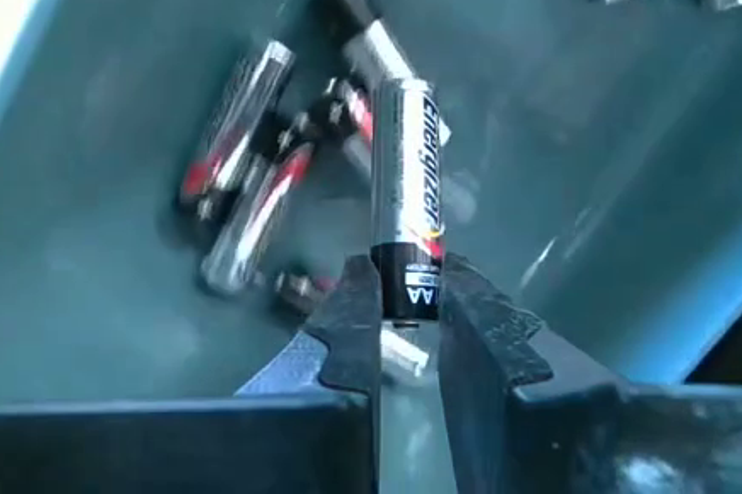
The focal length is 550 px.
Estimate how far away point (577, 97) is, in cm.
15.8
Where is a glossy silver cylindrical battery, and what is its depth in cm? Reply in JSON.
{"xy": [405, 178], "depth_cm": 11.0}
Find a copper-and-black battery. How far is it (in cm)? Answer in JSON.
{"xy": [225, 155], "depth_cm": 14.1}
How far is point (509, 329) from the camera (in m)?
0.07
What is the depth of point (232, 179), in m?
0.14
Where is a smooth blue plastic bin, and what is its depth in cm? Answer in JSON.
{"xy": [671, 125], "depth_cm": 16.0}
